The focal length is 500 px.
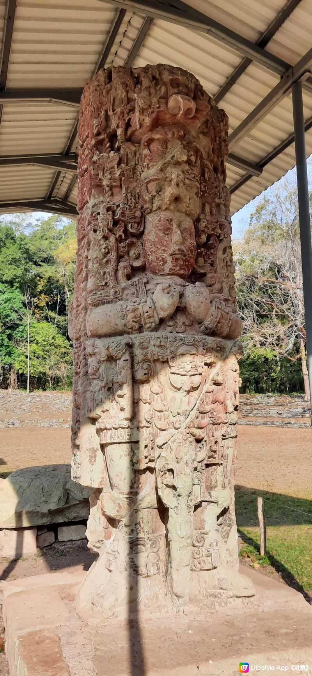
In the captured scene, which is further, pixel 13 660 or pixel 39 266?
pixel 39 266

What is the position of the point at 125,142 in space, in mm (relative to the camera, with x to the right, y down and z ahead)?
(-289, -1871, 4785)

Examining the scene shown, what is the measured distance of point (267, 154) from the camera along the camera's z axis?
8.03 metres

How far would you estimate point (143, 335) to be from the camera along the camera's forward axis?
4203 millimetres

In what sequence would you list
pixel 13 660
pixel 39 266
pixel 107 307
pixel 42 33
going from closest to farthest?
pixel 13 660 < pixel 107 307 < pixel 42 33 < pixel 39 266

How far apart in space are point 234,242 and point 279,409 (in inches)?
364

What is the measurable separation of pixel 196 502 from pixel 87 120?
150 inches

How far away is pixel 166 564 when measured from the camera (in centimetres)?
409

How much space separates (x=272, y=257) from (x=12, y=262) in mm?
17106

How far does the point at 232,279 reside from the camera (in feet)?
16.2

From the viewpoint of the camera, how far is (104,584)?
3.94 m

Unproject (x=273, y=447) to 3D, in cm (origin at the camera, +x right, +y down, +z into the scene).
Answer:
(384, 358, 1636)

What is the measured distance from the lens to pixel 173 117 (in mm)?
4680

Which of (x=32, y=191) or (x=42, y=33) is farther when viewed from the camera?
(x=32, y=191)

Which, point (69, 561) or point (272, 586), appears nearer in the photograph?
point (272, 586)

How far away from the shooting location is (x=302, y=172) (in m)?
5.94

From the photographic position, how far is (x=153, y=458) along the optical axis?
4.14m

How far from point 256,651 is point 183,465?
4.47 feet

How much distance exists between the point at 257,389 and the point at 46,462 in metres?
18.5

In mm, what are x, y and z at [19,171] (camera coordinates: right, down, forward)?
(-2396, -2935, 8805)

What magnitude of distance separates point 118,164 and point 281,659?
423cm

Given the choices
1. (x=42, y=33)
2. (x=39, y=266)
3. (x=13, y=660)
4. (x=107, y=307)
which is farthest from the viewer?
(x=39, y=266)

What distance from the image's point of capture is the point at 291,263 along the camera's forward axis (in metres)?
22.9
